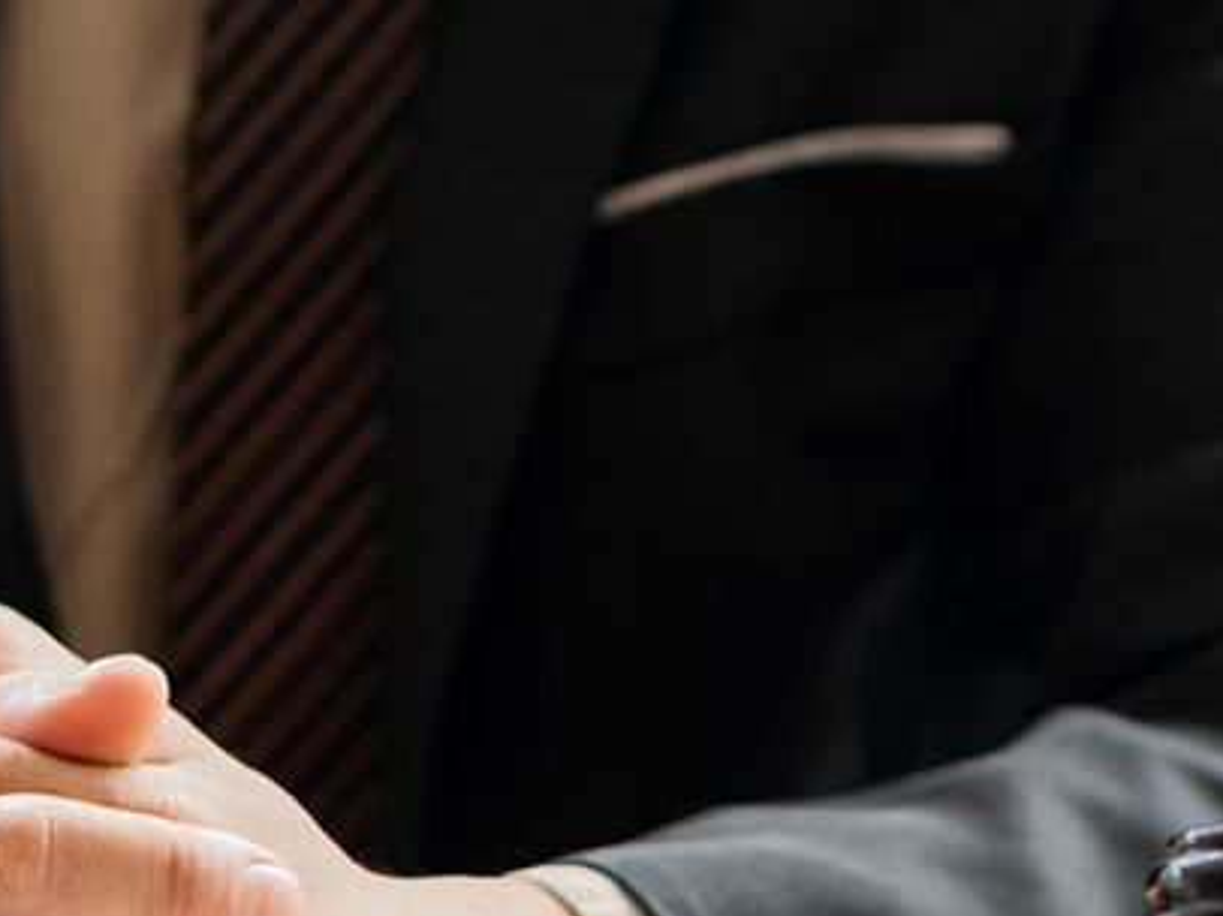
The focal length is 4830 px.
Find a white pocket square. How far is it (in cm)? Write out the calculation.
Location: (814, 155)
Endpoints: (597, 197), (1010, 128)
Size in pixels = √((1010 − 597)² + (197 − 128)²) = 419 px
Real size ≈ 10.7 cm
Distance from the camera = focal length × real size ÷ size in pixels = 4830 × 10.7 ÷ 419 = 123.3 cm
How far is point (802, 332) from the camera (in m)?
1.25
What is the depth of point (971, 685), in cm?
132.5
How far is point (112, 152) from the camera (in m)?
1.23
